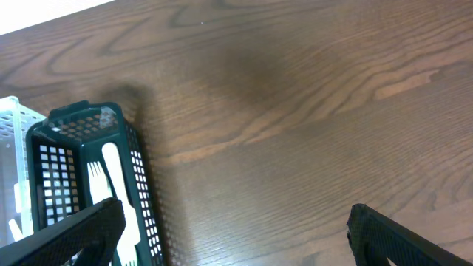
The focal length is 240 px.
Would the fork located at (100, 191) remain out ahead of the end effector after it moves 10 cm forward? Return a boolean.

true

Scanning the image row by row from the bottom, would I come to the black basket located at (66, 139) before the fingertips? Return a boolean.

false

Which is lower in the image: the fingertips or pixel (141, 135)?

the fingertips

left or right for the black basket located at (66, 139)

left

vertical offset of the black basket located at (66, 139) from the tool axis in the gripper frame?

down 8.6 cm

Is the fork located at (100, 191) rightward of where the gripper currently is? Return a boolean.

false

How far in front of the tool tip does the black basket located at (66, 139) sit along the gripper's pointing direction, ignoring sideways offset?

about 24.4 cm

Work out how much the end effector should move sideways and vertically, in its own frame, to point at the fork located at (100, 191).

left 20.4 cm; down 16.1 cm

